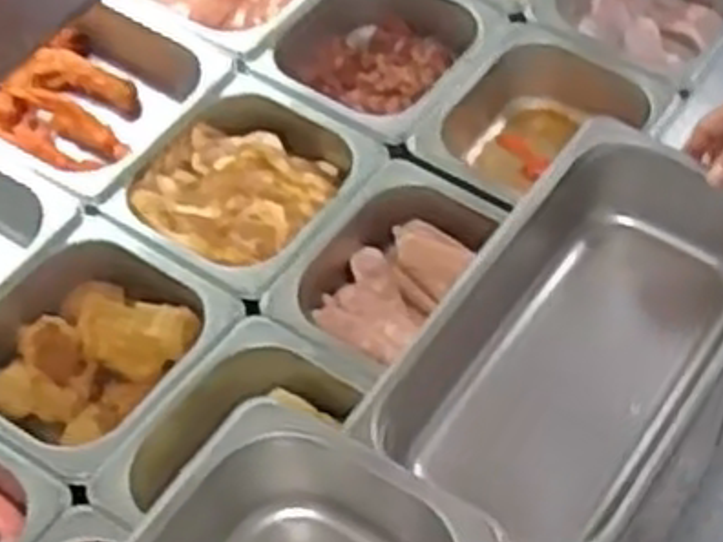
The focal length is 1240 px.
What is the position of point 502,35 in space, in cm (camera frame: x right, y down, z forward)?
(12.0, -19.7, 104.6)

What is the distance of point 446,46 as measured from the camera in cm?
110.5

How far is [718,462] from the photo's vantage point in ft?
5.457

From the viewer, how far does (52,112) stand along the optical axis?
108.6 centimetres

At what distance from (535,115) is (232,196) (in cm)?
28.0

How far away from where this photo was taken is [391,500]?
0.662 meters

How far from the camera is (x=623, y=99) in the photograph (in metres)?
0.998

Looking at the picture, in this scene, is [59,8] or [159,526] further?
[59,8]

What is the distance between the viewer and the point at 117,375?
900 mm

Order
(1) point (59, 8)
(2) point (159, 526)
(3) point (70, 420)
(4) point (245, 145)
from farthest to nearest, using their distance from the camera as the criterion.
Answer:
1. (4) point (245, 145)
2. (3) point (70, 420)
3. (1) point (59, 8)
4. (2) point (159, 526)

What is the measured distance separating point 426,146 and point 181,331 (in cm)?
23.7

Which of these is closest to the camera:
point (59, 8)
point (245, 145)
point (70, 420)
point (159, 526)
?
point (159, 526)

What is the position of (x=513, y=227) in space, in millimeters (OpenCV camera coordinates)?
(103, -30, 831)

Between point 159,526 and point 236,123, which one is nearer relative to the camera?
point 159,526

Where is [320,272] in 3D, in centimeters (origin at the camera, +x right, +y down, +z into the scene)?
(-3.0, 0.2, 94.7)

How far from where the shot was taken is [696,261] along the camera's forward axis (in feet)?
2.870

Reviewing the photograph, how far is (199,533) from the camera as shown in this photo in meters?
0.650

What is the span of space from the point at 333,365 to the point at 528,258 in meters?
0.156

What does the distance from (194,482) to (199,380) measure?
233mm

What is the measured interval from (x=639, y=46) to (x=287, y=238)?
0.380 metres

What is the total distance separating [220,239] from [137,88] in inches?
8.35

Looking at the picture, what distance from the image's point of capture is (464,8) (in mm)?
1088
